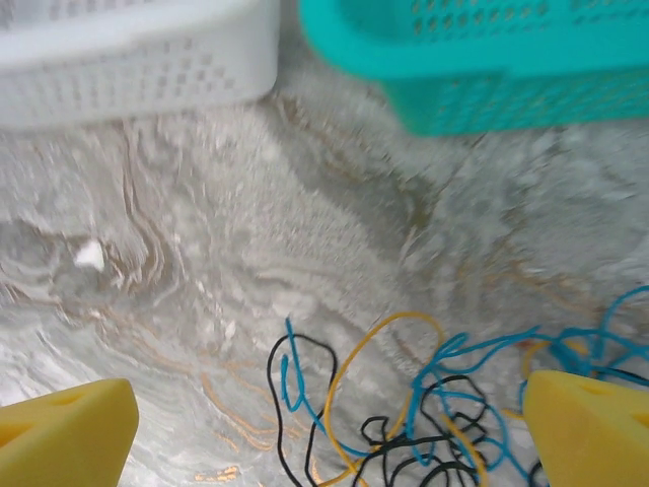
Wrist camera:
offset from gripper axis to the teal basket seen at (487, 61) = right by 5 cm, up by 7 cm
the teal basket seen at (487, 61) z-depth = 12 cm
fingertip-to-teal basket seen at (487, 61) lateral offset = right by 5 cm
